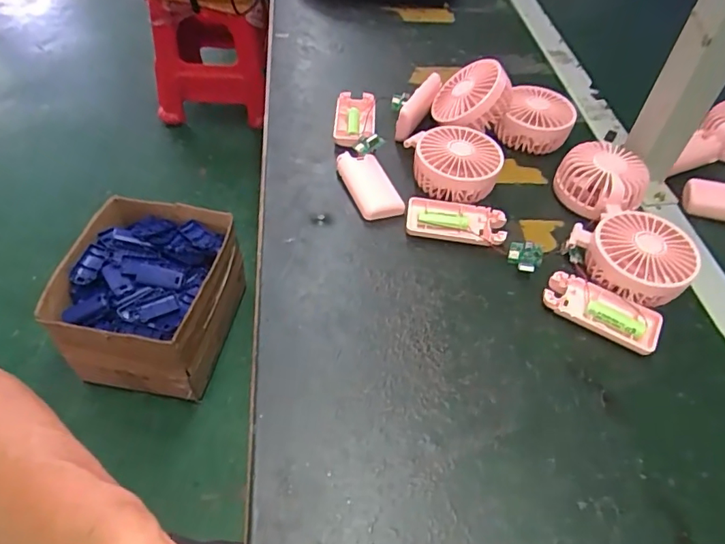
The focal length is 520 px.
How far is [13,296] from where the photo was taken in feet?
4.250

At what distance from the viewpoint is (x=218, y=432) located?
1.116 m

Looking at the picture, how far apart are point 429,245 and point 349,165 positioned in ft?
0.405

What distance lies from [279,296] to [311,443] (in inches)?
5.44

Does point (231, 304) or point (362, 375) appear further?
point (231, 304)

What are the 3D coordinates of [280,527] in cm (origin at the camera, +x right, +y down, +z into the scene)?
(-5.2, 16.1, 32.6)

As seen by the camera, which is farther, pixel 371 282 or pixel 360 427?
pixel 371 282

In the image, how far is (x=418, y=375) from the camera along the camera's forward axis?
1.315 ft

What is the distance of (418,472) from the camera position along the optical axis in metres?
0.355

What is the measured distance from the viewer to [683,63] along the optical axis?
483 millimetres

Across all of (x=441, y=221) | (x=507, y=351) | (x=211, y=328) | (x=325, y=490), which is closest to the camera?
(x=325, y=490)

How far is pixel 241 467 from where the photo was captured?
1.093 meters

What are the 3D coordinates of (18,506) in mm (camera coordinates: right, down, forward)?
(-187, 127, 281)

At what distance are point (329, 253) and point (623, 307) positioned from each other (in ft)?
0.862

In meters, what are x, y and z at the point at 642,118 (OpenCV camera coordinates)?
(0.291, -0.159, 0.536)

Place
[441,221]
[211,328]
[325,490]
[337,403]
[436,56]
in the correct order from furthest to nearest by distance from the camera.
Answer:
[211,328]
[436,56]
[441,221]
[337,403]
[325,490]

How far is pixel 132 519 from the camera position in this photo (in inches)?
10.54

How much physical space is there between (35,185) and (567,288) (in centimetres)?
174.9

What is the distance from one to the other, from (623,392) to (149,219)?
101.0 centimetres

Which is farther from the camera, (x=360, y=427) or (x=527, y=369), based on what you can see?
(x=527, y=369)

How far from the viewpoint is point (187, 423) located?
1.133 m

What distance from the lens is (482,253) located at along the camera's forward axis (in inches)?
19.13

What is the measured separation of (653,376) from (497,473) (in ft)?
0.535
